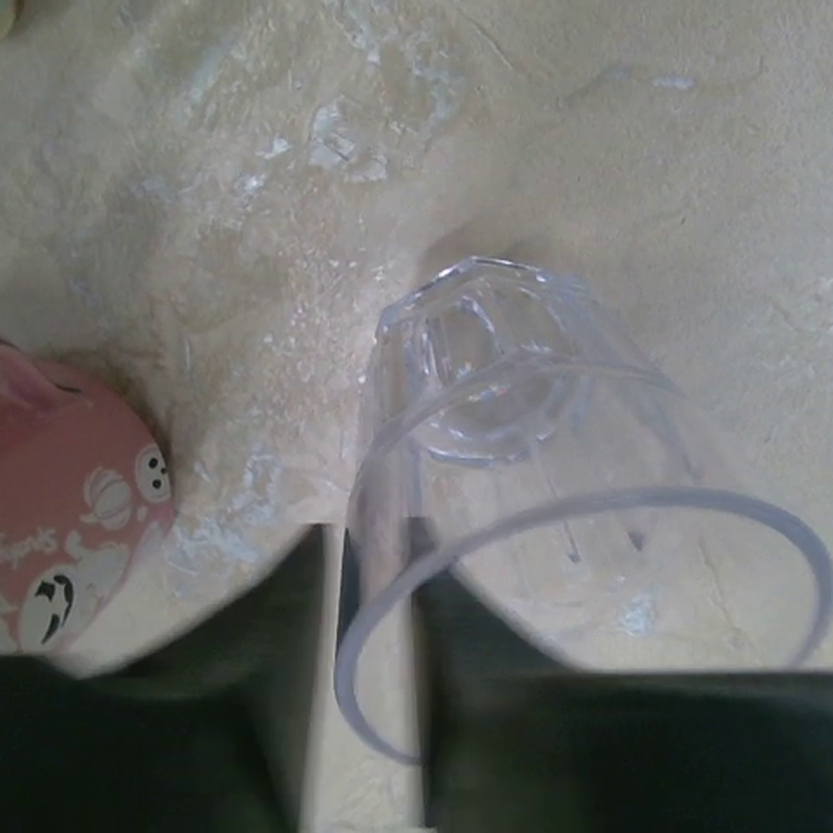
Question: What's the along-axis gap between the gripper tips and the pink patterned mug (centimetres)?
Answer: 1.9 cm

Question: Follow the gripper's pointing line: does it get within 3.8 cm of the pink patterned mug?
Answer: nope

